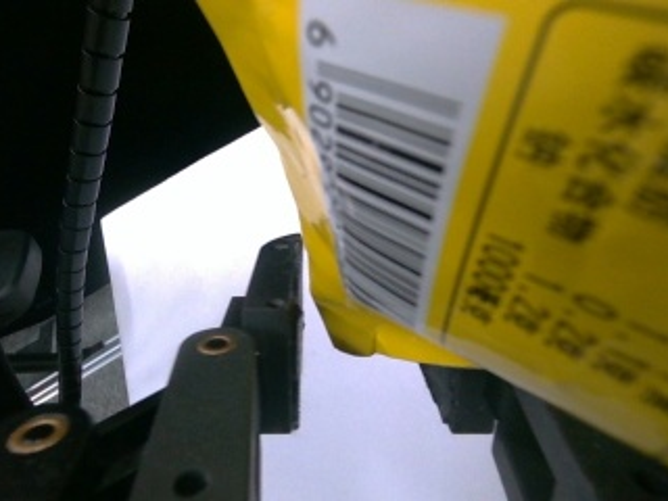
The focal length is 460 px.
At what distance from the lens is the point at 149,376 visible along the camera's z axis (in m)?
0.258

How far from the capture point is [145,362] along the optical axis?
0.267 m

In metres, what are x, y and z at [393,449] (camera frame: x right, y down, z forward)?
(0.025, 0.083, 0.189)

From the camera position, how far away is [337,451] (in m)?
0.196

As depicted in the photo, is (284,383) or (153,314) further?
(153,314)

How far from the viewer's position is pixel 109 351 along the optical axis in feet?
4.320

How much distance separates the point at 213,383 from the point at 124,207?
373 mm

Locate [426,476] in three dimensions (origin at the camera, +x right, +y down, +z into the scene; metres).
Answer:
(0.036, 0.089, 0.178)

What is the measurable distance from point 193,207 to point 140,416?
0.308 metres

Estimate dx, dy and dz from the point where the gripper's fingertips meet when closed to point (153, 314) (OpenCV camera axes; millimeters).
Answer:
(-124, 35, 180)

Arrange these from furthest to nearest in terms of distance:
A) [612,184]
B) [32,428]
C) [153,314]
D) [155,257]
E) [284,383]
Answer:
[155,257] → [153,314] → [284,383] → [32,428] → [612,184]

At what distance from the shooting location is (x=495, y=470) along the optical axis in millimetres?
171

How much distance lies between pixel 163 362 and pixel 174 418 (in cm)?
22.2

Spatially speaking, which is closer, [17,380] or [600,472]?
[600,472]

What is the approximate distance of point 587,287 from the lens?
44mm

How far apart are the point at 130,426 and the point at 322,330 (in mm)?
175

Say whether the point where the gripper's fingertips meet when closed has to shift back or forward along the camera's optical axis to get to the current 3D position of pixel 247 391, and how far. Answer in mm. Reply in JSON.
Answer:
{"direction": "back", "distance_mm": 48}

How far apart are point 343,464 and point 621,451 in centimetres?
15.3

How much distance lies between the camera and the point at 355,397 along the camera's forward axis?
21.0 cm

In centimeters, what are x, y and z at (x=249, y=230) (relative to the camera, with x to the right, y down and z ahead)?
(-5.9, -1.4, 31.7)

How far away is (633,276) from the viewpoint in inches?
1.64

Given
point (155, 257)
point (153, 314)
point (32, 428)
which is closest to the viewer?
point (32, 428)

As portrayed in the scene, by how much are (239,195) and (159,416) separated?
30.2 centimetres

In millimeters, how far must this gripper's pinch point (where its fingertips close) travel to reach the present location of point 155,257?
260

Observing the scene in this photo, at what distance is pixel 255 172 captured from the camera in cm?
36.2

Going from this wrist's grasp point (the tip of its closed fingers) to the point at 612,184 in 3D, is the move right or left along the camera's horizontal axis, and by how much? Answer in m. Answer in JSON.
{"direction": "right", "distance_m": 0.018}

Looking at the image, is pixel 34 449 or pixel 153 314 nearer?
pixel 34 449
